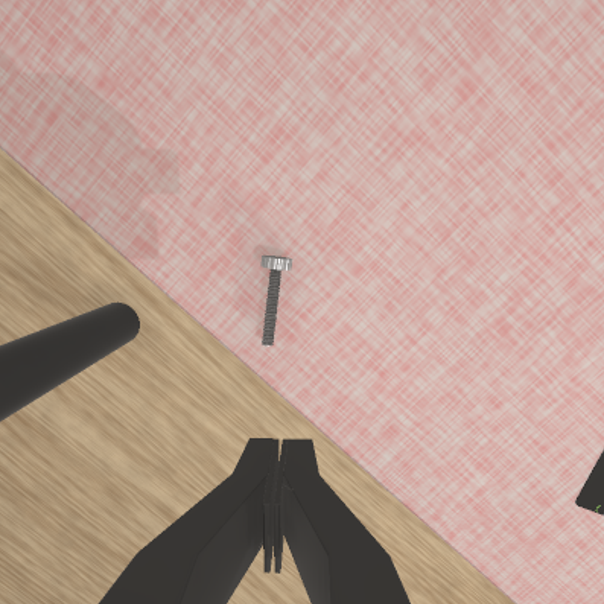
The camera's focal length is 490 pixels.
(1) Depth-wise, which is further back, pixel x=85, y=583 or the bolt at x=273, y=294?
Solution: pixel x=85, y=583
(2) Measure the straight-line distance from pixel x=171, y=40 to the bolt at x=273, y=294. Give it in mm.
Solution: 161
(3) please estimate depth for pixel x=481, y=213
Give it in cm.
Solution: 31
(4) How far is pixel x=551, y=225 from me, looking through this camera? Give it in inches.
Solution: 12
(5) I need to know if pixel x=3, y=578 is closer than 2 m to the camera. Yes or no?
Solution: yes
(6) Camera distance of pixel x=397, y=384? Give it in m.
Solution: 0.33
